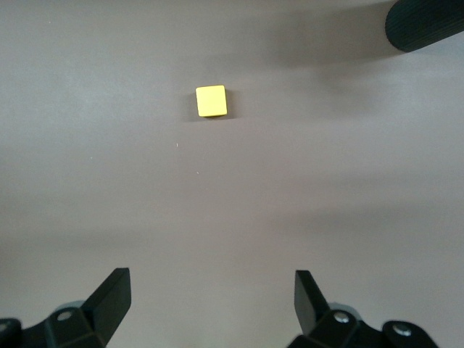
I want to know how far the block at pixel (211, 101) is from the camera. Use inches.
19.3

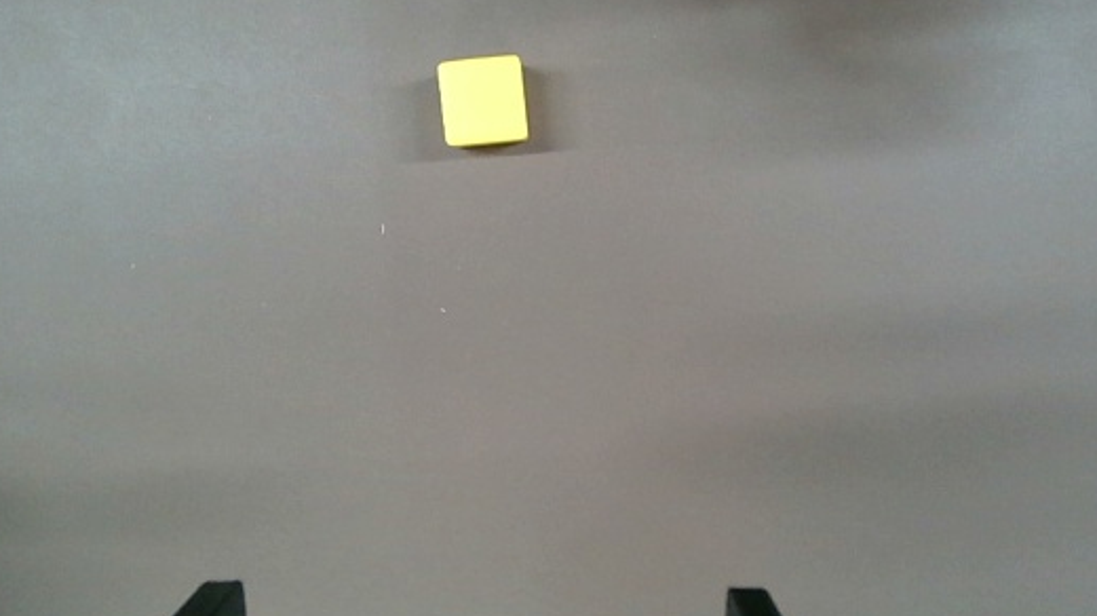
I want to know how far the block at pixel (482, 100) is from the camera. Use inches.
19.3

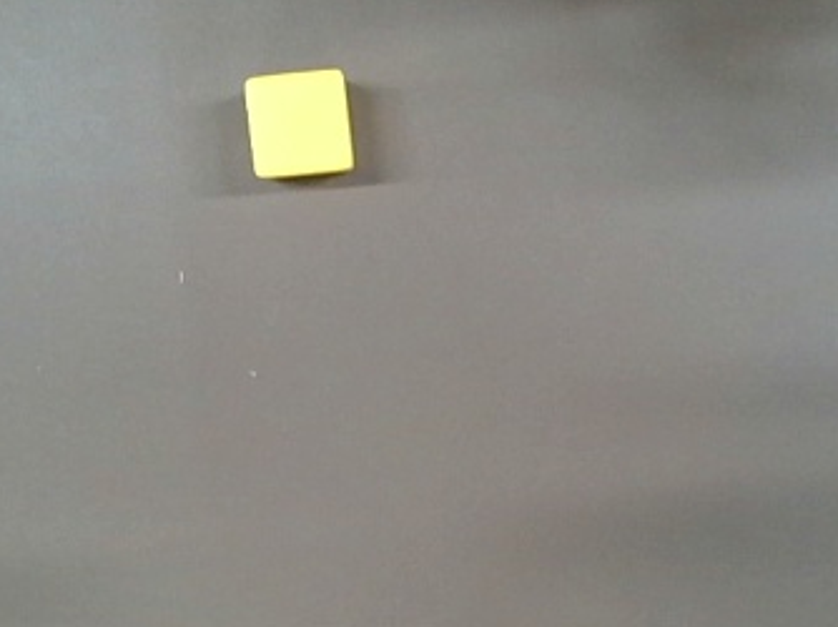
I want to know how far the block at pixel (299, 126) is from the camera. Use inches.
19.2

